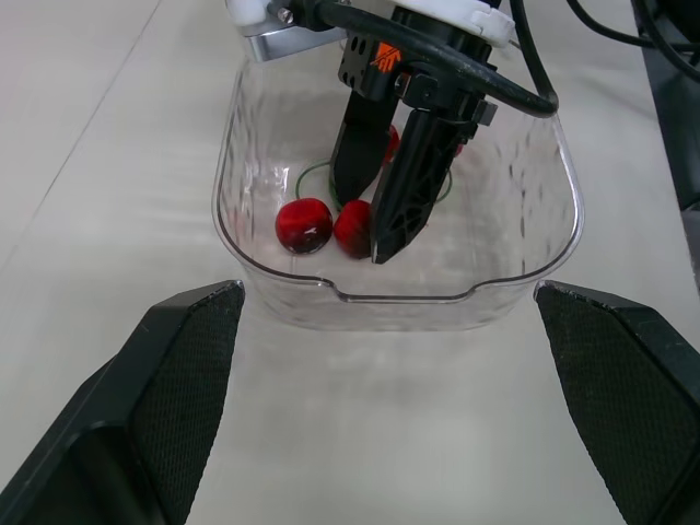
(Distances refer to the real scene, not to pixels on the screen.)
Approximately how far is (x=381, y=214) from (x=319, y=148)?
0.100m

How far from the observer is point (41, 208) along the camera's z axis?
25.7 centimetres

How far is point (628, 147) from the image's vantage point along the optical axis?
0.954 ft

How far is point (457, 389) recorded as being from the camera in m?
0.213

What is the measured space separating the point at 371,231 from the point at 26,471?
0.173 m

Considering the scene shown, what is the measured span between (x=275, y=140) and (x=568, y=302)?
218 millimetres

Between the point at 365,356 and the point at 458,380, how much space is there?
4.8cm

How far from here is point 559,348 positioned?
9.2cm

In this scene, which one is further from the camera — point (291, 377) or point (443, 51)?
point (291, 377)

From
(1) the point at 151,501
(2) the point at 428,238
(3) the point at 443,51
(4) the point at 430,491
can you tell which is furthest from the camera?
(2) the point at 428,238

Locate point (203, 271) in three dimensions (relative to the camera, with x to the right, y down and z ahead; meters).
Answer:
(-0.081, 0.005, 0.237)

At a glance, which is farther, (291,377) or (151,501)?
(291,377)

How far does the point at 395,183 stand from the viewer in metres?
0.186

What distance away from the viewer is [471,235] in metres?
0.254

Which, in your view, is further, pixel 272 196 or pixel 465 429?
pixel 272 196

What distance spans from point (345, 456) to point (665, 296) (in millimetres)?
196

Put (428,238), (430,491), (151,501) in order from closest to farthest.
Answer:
(151,501) < (430,491) < (428,238)

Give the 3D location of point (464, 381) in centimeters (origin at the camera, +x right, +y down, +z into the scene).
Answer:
(5.6, 6.0, 21.5)

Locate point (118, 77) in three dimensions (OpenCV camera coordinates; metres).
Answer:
(-0.170, -0.135, 0.311)

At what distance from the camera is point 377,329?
0.227 meters

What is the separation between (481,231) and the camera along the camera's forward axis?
0.838 feet

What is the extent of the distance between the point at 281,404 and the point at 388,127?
0.508 feet

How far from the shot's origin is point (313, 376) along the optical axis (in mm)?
215
